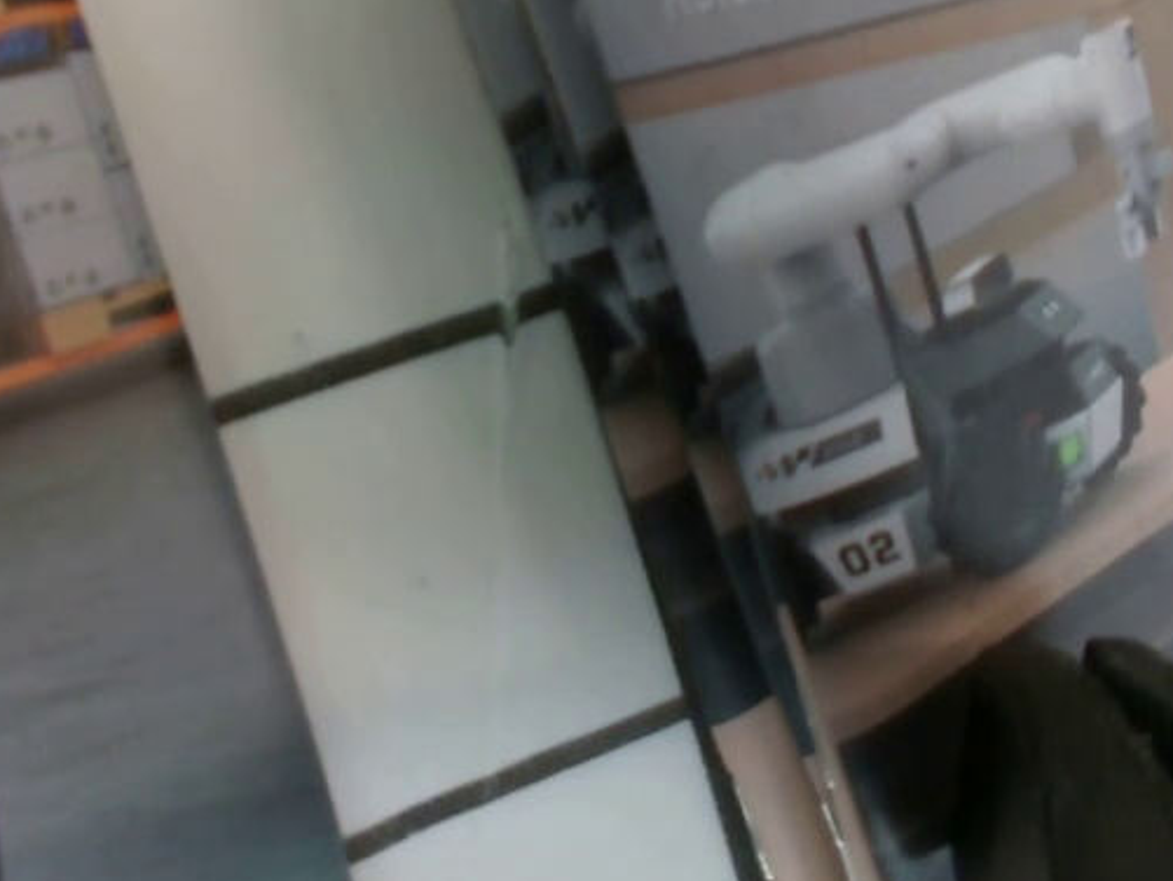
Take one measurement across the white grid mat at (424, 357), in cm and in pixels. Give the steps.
True size: about 3.1 cm
Endpoints: (219, 421), (564, 314)
Apparent size = sqrt((564 - 219)^2 + (421 - 314)^2) = 361 px
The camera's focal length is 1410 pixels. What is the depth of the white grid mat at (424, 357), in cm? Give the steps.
Distance = focal length * true size / apparent size = 1410 * 3.1 / 361 = 12.1 cm
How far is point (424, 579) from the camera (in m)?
0.123
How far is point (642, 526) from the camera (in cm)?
12.6
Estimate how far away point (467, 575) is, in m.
0.124
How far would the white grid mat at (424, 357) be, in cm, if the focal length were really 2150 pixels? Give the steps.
Distance = focal length * true size / apparent size = 2150 * 3.1 / 361 = 18.5 cm
